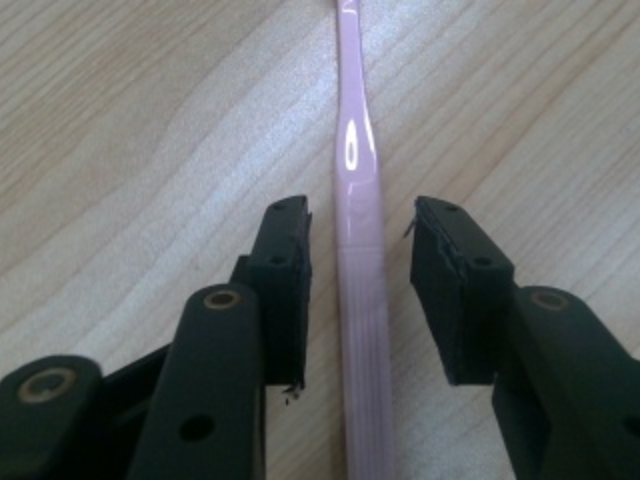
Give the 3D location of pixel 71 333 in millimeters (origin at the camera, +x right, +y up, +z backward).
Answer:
(-68, -26, -121)

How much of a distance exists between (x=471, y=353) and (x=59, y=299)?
0.354ft

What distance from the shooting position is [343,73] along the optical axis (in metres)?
0.125

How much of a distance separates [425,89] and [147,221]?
88 mm

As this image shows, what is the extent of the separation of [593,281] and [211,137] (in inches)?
4.73

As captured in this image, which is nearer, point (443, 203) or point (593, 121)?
point (443, 203)

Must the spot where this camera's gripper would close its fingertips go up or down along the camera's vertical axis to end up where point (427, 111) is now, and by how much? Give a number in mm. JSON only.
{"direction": "up", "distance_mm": 40}

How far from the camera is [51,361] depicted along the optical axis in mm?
63

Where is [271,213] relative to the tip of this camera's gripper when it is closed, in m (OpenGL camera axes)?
(-0.024, 0.008, 0.015)

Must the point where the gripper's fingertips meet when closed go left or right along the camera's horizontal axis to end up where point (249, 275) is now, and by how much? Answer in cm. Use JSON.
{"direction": "left", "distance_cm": 2.6}

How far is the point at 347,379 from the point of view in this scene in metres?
0.123

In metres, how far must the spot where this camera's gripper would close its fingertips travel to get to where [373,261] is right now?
0.014

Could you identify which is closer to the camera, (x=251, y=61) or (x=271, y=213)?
(x=271, y=213)

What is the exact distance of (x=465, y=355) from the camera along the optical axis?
0.080m

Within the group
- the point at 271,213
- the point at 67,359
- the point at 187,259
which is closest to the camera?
the point at 67,359

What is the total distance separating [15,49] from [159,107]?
0.042 metres

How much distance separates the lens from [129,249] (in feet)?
0.400

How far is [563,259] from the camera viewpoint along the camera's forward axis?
0.127 m

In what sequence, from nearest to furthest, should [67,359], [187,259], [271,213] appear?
[67,359] < [271,213] < [187,259]

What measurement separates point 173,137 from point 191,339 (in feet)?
0.249

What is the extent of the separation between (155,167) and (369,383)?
3.36 inches

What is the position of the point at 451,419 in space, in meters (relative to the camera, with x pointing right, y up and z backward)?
(0.038, -0.052, -0.124)

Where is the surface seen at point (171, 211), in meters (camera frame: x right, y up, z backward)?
(-0.042, 0.008, -0.123)

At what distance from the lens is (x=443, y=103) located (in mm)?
127

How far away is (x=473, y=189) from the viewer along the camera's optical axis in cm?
12.7

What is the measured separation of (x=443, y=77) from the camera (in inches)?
5.00
